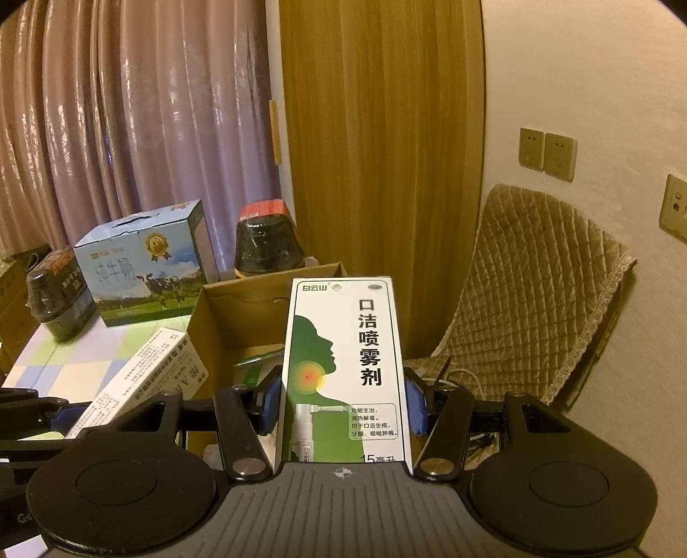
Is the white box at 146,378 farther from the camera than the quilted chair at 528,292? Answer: No
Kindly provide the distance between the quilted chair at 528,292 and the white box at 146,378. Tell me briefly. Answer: Roughly 0.681 m in a straight line.
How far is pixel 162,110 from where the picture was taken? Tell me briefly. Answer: Depth: 1.157 m.
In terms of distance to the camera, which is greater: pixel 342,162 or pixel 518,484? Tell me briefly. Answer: Looks like pixel 342,162.
